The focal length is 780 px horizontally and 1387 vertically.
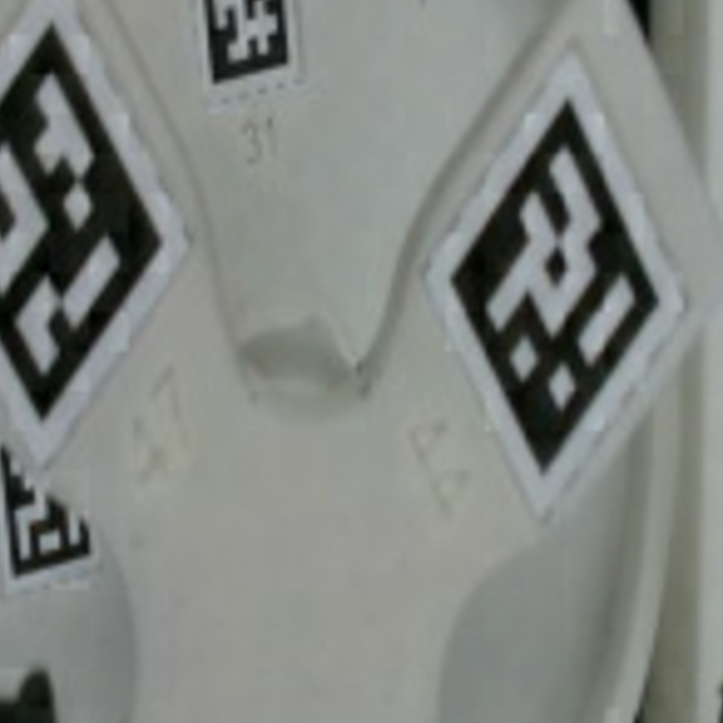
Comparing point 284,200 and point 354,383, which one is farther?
point 284,200

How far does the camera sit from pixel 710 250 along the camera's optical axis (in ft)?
0.329

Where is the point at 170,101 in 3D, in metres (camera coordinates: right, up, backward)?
(-0.049, 0.037, -0.198)

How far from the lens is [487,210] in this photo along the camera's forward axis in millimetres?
98

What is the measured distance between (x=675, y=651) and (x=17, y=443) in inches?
6.59

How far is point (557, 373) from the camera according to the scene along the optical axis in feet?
0.328

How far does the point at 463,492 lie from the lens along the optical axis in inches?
3.92

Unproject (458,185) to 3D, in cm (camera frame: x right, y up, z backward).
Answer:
(1.2, 1.2, -9.8)

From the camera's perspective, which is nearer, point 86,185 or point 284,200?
point 86,185

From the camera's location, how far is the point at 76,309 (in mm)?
93

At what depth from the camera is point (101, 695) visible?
208 mm

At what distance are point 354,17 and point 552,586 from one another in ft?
0.329

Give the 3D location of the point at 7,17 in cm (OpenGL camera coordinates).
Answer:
(-4.1, 2.3, -9.0)

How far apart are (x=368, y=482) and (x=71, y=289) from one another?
3.9 centimetres

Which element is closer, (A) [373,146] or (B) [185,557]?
(B) [185,557]

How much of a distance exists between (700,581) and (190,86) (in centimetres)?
14.4

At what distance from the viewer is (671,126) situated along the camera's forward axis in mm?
99

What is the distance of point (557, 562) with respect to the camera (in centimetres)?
21.3

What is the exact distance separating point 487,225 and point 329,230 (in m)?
0.110

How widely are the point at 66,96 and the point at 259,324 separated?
4.47 inches

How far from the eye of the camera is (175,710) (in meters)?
0.098
